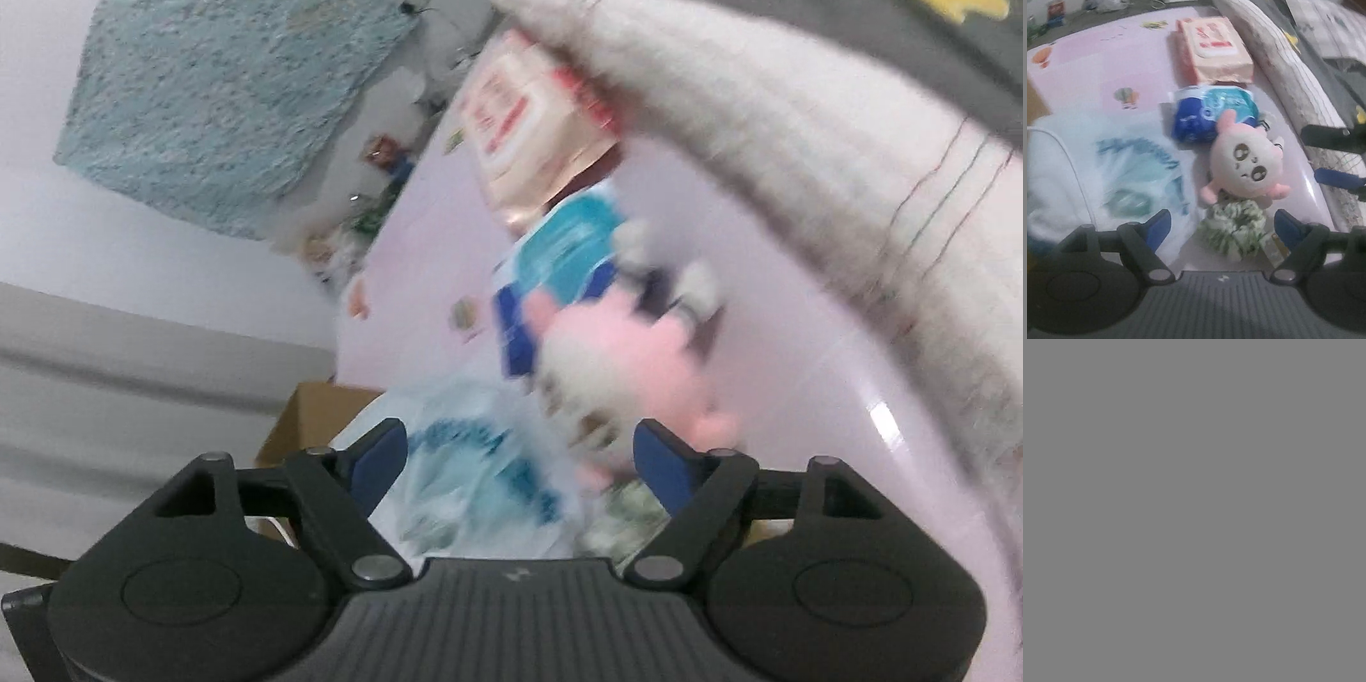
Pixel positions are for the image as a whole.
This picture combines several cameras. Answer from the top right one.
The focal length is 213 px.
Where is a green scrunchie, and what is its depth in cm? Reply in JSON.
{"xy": [1235, 228], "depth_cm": 24.7}
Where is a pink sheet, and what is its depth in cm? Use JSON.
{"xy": [1093, 69], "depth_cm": 32.0}
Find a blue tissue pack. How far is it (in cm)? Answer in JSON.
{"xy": [1212, 115], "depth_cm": 28.1}
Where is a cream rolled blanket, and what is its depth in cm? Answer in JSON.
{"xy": [1280, 63], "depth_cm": 32.7}
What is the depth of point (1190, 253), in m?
0.255
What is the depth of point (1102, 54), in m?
0.337
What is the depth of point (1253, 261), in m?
0.269
